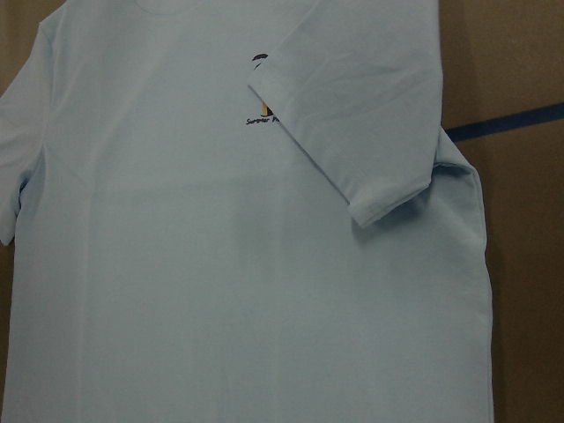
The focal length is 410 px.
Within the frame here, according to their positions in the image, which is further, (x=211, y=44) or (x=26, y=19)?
(x=26, y=19)

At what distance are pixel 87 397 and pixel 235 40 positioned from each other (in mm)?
374

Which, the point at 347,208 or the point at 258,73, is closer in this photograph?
the point at 347,208

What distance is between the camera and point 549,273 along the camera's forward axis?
0.238 m

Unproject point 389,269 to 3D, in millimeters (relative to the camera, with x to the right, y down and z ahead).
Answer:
(74, 41, 281)

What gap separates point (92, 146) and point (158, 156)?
0.101 m

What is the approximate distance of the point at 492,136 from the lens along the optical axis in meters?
0.261

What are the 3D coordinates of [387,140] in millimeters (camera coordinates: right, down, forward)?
(73, -49, 287)

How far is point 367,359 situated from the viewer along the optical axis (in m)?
0.281

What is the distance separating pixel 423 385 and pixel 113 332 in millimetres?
289

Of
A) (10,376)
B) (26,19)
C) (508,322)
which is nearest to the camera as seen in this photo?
(508,322)

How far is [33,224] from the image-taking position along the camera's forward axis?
0.483m

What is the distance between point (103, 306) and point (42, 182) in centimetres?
18.3

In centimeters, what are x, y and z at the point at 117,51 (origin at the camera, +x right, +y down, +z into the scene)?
(-18.3, -17.6, 45.0)

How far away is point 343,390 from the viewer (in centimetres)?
28.6

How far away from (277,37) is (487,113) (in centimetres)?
18.4

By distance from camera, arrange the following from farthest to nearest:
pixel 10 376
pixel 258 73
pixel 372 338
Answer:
1. pixel 10 376
2. pixel 258 73
3. pixel 372 338

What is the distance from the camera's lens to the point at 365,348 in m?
0.282

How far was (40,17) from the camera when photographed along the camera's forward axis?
537 mm

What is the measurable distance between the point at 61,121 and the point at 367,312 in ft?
1.370

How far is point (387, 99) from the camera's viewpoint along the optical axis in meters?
0.293

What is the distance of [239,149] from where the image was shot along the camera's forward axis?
0.354m

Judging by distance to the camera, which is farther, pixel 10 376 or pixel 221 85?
pixel 10 376
